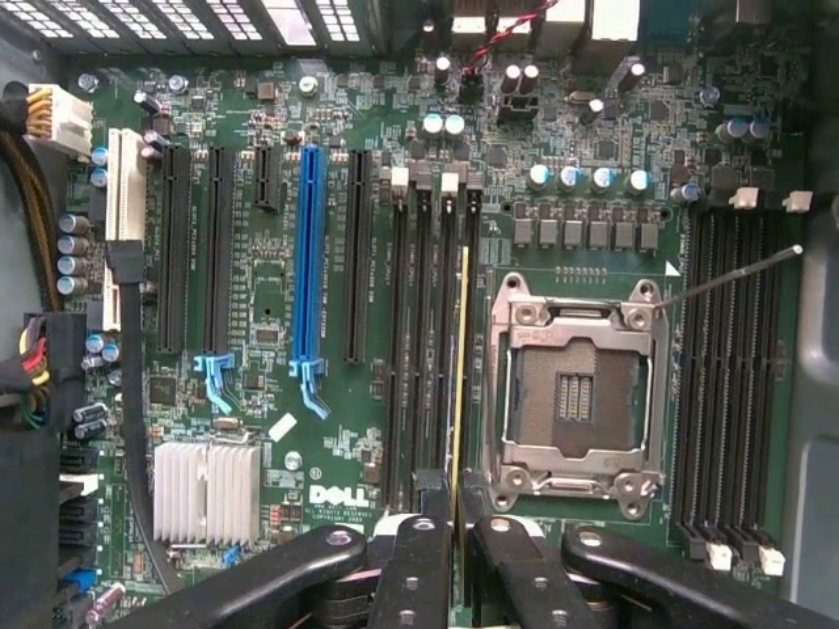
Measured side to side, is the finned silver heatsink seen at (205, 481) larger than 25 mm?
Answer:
yep
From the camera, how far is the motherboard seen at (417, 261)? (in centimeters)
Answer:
around 22.2 cm
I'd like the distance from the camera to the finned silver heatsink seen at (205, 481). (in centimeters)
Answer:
around 22.5 cm
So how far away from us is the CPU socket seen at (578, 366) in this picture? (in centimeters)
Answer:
around 21.9 cm
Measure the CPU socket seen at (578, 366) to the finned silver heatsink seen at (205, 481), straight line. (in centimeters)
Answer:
around 17.0 cm
